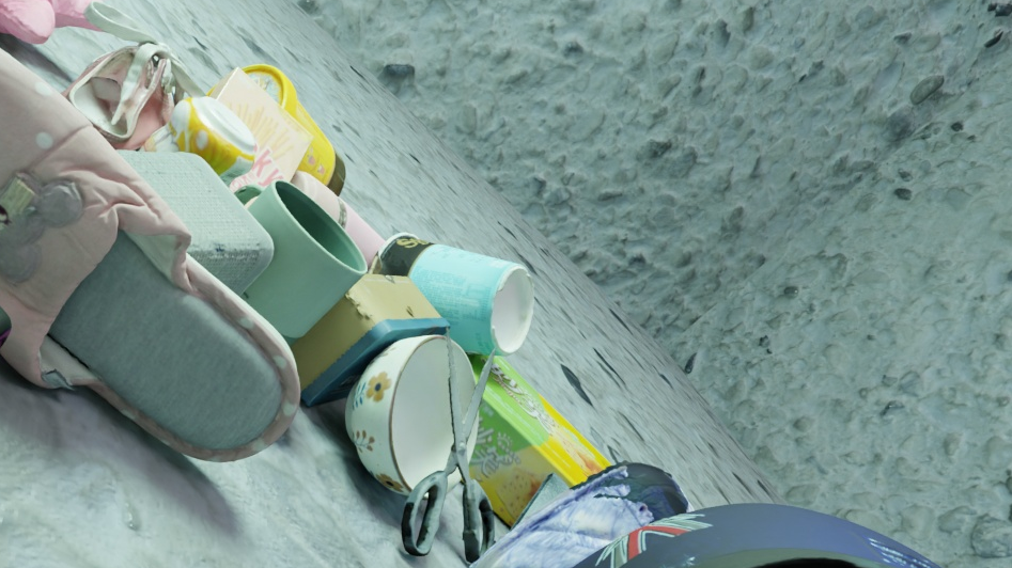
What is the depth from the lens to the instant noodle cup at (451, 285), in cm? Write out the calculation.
Edges: (369, 271), (533, 315)
Real size across the view ≈ 14.7 cm
Size in pixels = √((533 - 369)² + (315 - 271)²) = 170 px
Focal length ≈ 980 px
Distance from the camera = focal length · real size / size in pixels = 980 · 14.7 / 170 = 84.7 cm
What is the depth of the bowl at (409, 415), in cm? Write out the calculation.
Edges: (407, 338), (407, 495)
Real size across the view ≈ 11.0 cm
Size in pixels = 495 - 338 = 157 px
Distance from the camera = focal length · real size / size in pixels = 980 · 11.0 / 157 = 68.7 cm
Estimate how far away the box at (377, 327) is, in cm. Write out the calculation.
Edges: (301, 400), (439, 313)
Real size across the view ≈ 12.3 cm
Size in pixels = √((439 - 301)² + (400 - 313)²) = 163 px
Distance from the camera = focal length · real size / size in pixels = 980 · 12.3 / 163 = 74.0 cm
